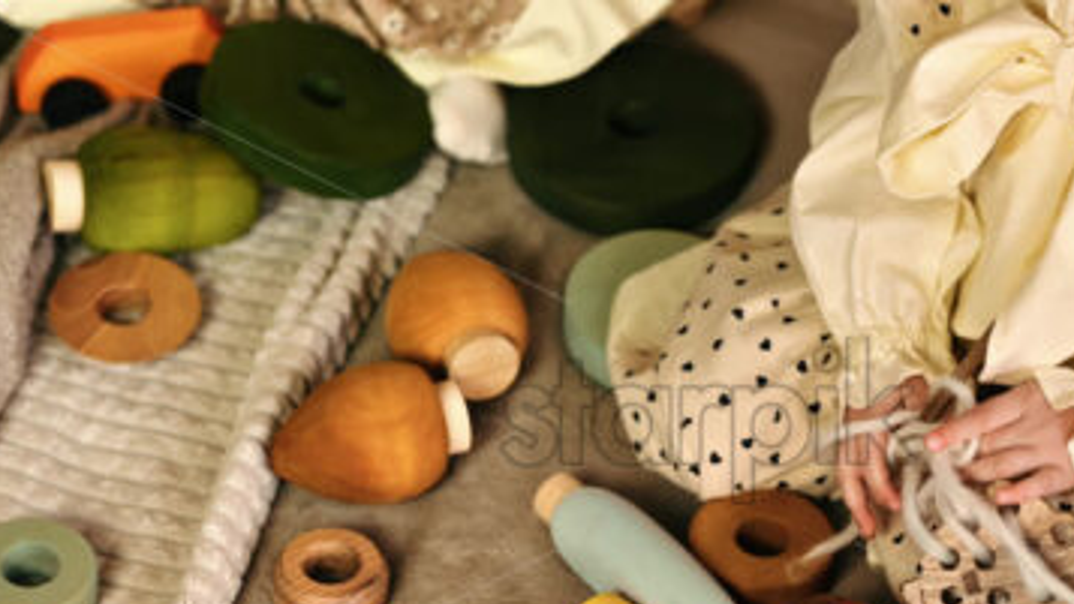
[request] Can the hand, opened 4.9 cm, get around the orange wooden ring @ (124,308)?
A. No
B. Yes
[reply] A
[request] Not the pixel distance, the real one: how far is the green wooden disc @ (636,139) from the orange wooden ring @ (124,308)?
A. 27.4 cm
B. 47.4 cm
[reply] A
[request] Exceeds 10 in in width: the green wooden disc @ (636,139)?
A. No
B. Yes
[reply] A
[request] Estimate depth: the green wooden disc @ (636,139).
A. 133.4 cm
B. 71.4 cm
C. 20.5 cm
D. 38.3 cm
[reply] A
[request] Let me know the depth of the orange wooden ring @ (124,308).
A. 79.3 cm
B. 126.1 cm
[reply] B
